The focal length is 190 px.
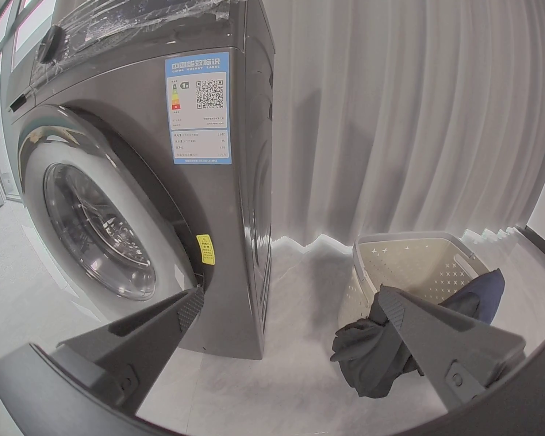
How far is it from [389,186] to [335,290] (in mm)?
516

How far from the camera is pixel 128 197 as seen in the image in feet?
0.575

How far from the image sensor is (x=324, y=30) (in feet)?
1.408

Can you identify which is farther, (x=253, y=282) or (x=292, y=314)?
(x=292, y=314)

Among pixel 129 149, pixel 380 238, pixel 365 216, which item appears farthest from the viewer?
pixel 365 216

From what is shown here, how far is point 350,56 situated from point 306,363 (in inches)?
42.66

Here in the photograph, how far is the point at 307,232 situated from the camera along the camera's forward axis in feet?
2.887

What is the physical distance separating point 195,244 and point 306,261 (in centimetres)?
70.4

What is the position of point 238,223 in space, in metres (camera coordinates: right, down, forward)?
(-0.040, 0.007, 0.229)

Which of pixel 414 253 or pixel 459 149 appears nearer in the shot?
pixel 414 253

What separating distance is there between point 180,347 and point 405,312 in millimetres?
698

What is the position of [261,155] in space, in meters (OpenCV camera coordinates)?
(-0.020, -0.109, 0.321)

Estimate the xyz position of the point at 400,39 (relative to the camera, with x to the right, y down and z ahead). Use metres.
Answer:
(0.478, -0.664, 0.426)

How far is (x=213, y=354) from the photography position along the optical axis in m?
0.516

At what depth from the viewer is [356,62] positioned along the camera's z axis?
0.530m

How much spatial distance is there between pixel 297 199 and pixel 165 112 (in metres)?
0.708

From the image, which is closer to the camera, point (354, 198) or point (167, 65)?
point (167, 65)

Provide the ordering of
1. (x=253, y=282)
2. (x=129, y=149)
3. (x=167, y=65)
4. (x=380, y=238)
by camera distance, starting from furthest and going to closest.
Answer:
(x=380, y=238), (x=253, y=282), (x=129, y=149), (x=167, y=65)

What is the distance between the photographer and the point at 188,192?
8.29 inches

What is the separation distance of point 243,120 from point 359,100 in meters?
0.652

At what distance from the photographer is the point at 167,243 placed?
0.644ft

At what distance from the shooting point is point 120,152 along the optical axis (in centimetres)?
16.3

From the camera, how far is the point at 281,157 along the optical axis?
746 millimetres
